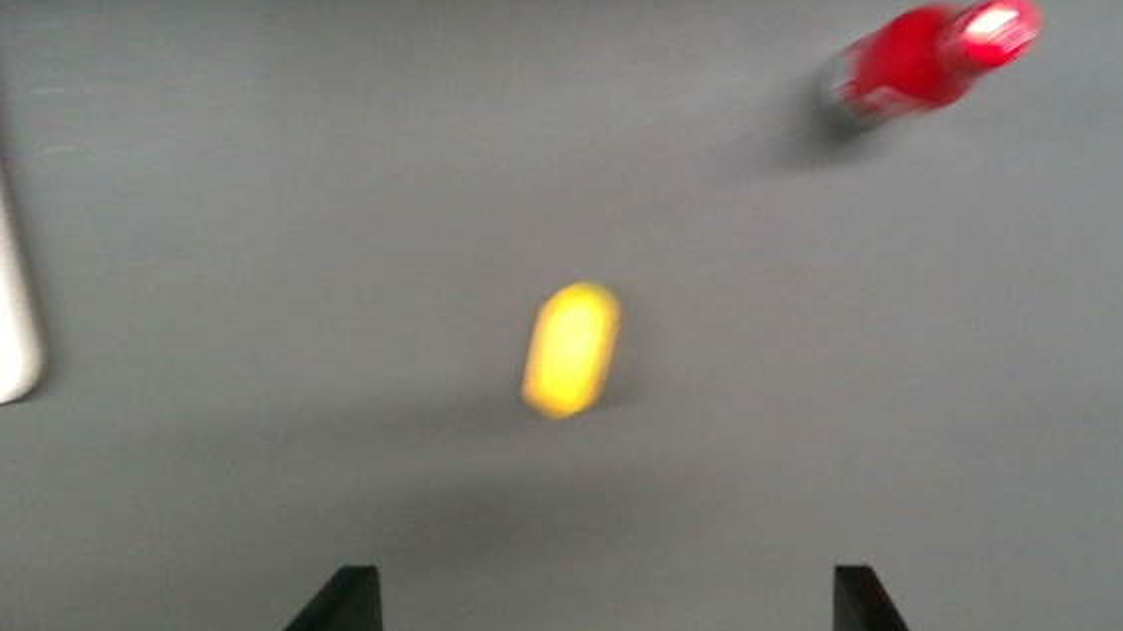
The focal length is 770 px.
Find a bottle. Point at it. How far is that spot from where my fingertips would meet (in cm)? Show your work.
Where the fingertips would meet: pixel (598, 581), depth ≈ 15.5 cm
Bottle: pixel (922, 62), depth ≈ 34.5 cm
Forward = object depth − fingertip depth = 34.5 − 15.5 = 19.0 cm
Right of the fingertips ≈ 13.5 cm
Down from the fingertips ≈ -16.9 cm
Straight-line distance = √(forward² + right² + down²) = √(19.0² + 13.5² + (-16.9)²) = 28.8 cm
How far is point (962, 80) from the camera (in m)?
0.335
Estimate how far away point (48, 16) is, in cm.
45.4
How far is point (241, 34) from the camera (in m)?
0.462
